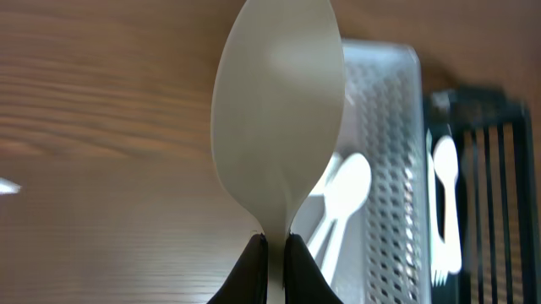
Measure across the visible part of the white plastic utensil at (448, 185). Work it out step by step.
Real size: about 16.5 cm
Endpoints: (443, 137), (458, 271)
Size in pixels = sqrt((458 - 443)^2 + (271 - 137)^2) = 135 px
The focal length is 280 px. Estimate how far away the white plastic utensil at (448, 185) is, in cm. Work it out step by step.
Distance = focal length * real size / size in pixels = 280 * 16.5 / 135 = 34.2 cm
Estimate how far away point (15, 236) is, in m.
0.255
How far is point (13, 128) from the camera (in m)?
0.263
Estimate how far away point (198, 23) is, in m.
0.308
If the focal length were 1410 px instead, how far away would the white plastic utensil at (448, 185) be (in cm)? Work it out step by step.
Distance = focal length * real size / size in pixels = 1410 * 16.5 / 135 = 172.3 cm
